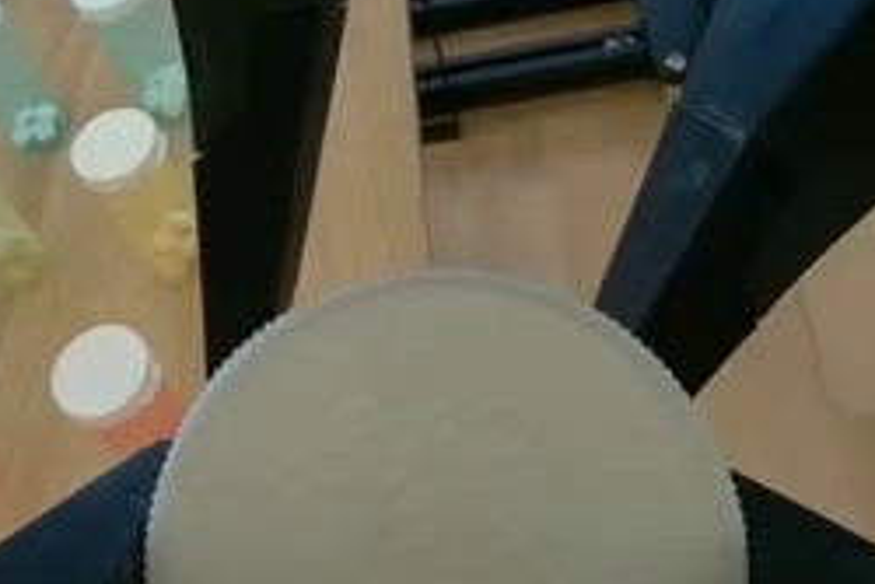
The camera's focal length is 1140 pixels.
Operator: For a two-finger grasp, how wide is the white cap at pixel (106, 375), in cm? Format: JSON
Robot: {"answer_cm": 2.7}
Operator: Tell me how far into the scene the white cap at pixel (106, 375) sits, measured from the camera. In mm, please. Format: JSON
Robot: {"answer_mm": 293}
